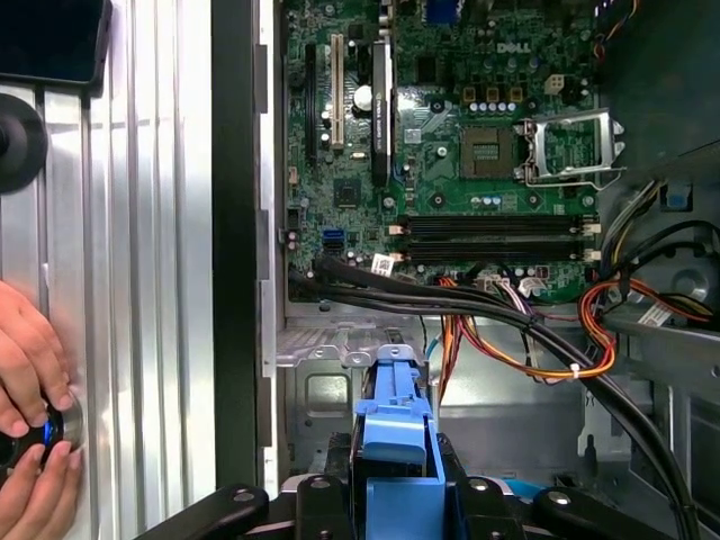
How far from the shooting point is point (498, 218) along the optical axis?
346 mm

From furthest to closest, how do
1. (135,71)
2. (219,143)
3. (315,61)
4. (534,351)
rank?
(135,71) > (315,61) > (534,351) > (219,143)

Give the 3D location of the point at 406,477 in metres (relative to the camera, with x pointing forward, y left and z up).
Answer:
(0.121, -0.013, -0.055)

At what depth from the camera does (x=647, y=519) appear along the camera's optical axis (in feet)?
0.950

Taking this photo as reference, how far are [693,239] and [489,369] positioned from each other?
0.194 metres

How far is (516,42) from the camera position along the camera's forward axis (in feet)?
1.149

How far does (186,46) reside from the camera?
371 millimetres

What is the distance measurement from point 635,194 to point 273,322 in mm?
314

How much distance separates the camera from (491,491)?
4.17 inches

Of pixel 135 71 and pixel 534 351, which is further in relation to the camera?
pixel 135 71

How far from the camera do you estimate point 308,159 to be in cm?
35.1

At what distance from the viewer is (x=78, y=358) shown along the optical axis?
1.234 feet

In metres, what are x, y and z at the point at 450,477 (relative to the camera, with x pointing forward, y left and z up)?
(0.120, -0.024, -0.055)

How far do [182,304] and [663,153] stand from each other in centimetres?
36.9

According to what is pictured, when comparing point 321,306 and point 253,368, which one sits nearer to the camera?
point 253,368

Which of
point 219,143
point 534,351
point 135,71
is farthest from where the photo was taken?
point 135,71

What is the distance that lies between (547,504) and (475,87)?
0.323 metres

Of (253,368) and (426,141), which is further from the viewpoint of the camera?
(426,141)

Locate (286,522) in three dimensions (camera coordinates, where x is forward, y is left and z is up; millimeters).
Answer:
(103, 17, -57)

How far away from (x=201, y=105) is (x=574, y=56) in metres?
0.305

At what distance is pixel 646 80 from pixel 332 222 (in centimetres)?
23.9

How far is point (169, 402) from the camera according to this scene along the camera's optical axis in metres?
0.374

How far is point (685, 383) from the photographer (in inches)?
9.92
